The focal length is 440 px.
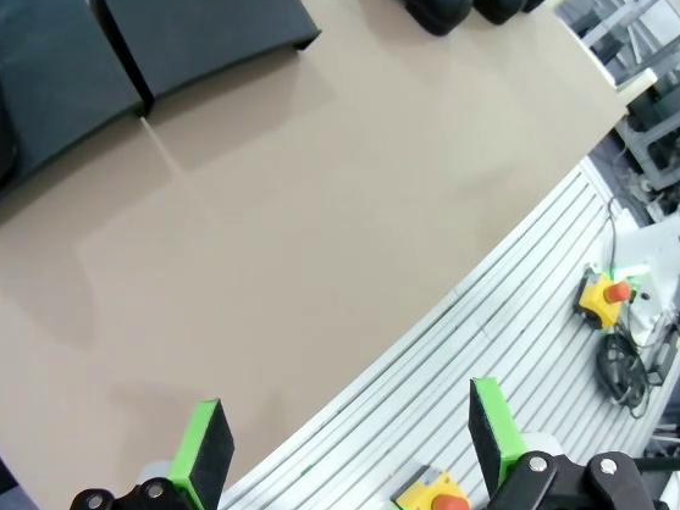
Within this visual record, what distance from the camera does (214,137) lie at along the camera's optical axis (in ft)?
1.527

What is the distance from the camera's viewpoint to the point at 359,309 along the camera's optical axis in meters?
0.467

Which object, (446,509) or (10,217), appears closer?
(10,217)

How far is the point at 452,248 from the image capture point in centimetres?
53.0

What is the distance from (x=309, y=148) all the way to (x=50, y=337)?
344 mm

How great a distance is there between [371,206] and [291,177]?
0.322 feet

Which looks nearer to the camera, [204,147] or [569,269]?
[204,147]

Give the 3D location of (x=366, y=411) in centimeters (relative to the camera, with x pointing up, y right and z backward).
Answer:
(-21.5, 3.7, -58.2)

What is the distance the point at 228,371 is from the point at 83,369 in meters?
0.142

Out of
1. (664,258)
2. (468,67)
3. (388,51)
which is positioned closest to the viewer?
(388,51)

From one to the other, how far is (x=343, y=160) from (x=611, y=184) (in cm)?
218.5

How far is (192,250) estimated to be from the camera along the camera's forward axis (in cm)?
42.5

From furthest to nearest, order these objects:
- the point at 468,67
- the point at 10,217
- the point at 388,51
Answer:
1. the point at 468,67
2. the point at 388,51
3. the point at 10,217

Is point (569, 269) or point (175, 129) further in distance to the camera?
point (569, 269)

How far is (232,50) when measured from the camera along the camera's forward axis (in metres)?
0.428

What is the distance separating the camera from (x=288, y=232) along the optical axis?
0.465 metres

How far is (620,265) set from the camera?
0.779 meters

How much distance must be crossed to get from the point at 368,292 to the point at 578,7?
3.395 metres

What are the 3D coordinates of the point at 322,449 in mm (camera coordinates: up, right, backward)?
(-257, -23, -549)

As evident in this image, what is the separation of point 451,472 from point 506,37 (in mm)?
746

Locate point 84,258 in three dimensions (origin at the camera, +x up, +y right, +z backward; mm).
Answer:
(-1, -250, -386)

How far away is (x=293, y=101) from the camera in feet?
1.678

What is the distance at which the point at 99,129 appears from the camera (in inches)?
14.34
